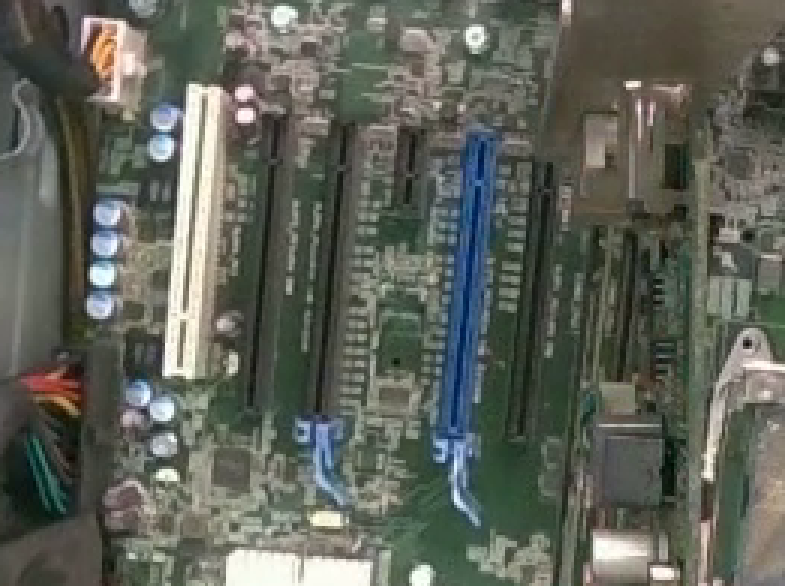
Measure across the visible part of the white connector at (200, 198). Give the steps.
Physical span ≈ 8.5 cm
Opposite edges: (185, 378), (210, 88)
Apparent span = sqrt((210 - 185)^2 + (378 - 88)^2) = 291 px
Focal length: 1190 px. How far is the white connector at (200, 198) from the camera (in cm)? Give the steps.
Distance from the camera = focal length * physical span / apparent span = 1190 * 8.5 / 291 = 34.8 cm
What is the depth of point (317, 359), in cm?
35.8
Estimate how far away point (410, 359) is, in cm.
36.2
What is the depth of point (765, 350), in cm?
36.4
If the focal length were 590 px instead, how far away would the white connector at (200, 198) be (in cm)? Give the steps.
Distance from the camera = focal length * physical span / apparent span = 590 * 8.5 / 291 = 17.2 cm
